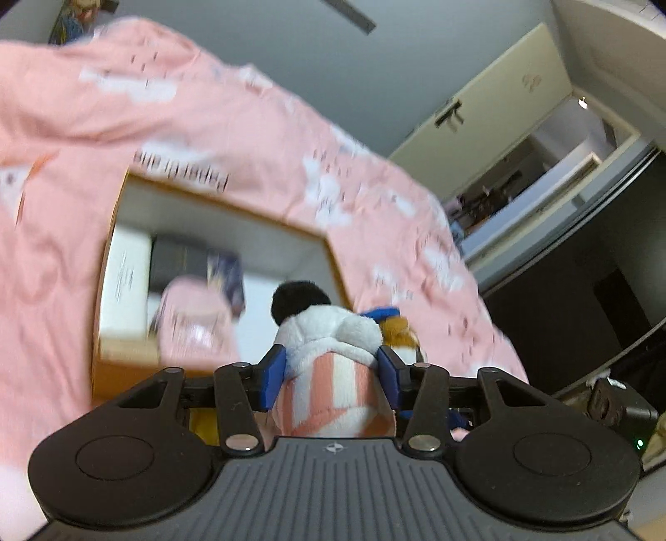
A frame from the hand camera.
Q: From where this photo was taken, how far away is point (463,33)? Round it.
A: Estimated at 1.30 meters.
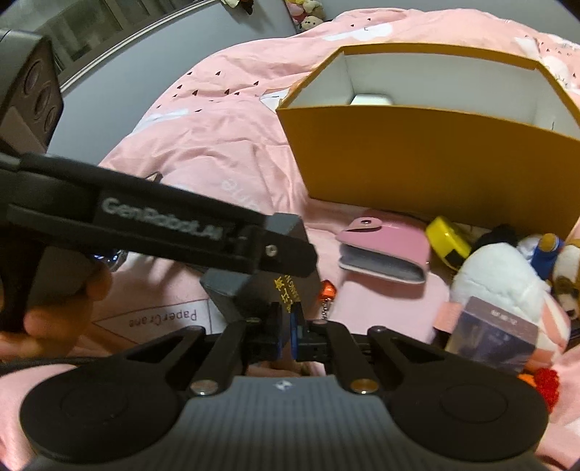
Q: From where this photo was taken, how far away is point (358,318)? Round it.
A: Estimated at 0.18 meters.
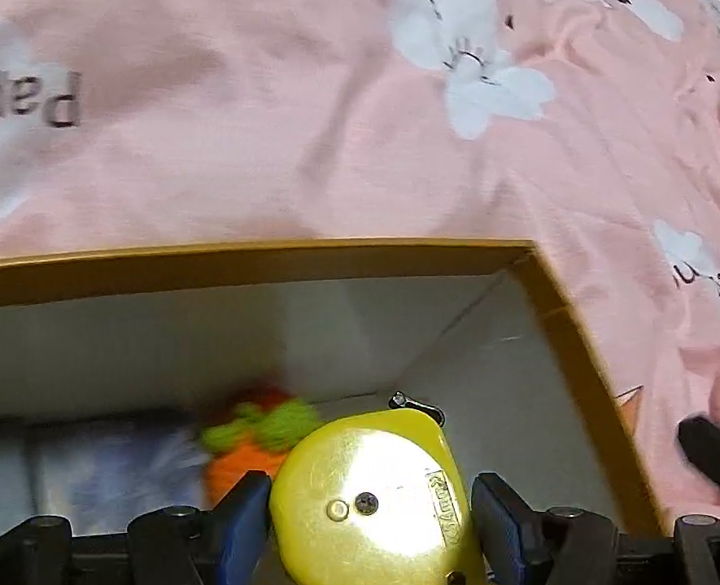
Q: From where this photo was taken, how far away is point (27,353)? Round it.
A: Estimated at 0.13 meters.
